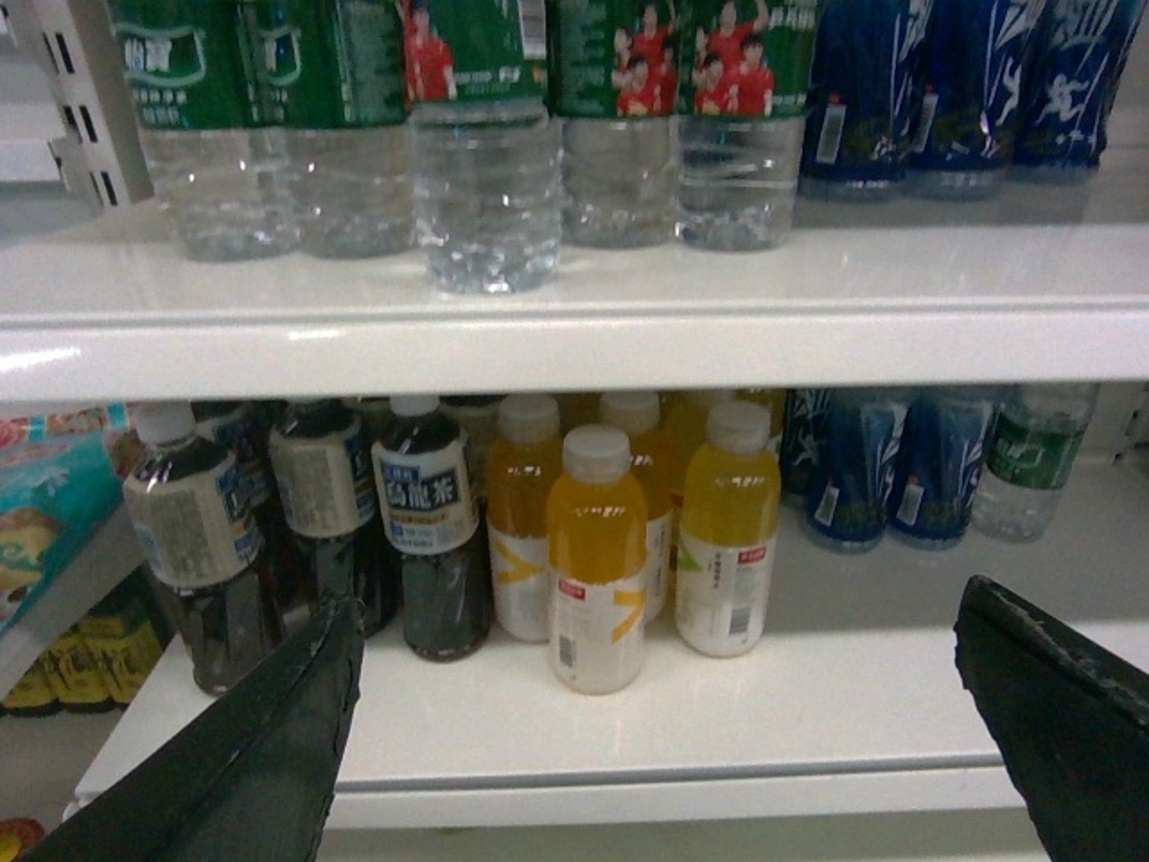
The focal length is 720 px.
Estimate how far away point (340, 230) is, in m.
0.352
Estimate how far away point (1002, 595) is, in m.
0.092
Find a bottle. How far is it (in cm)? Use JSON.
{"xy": [596, 507], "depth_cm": 42.4}
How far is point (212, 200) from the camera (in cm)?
34.3
